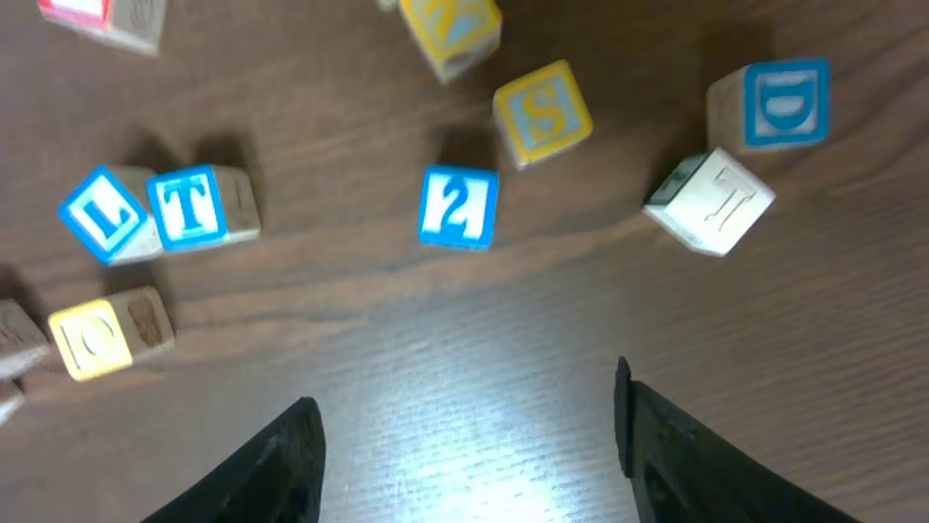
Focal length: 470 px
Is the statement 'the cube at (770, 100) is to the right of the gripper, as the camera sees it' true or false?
True.
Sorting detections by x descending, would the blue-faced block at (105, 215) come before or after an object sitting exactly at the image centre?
After.
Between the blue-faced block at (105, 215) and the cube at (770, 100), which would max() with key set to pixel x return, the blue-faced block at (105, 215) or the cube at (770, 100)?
The cube.
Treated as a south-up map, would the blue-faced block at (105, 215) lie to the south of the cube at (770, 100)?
No.
